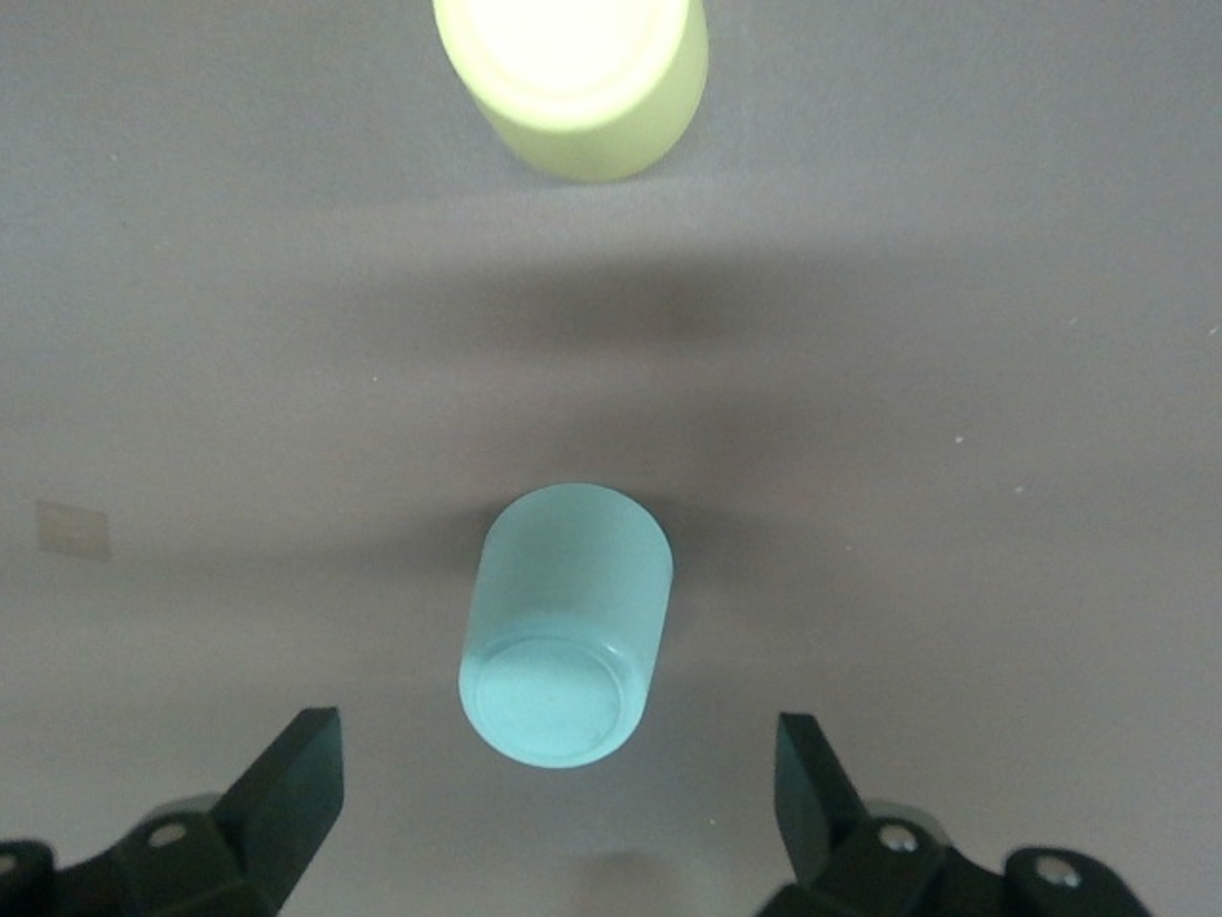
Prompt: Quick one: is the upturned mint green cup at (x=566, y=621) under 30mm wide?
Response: no

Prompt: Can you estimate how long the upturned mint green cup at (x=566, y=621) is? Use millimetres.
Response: It comes to about 103mm.

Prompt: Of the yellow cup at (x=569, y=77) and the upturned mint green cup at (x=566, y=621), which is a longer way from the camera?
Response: The upturned mint green cup, I'd say.

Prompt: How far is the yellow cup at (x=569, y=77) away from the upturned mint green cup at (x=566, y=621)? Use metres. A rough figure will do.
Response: Looks like 0.14m.

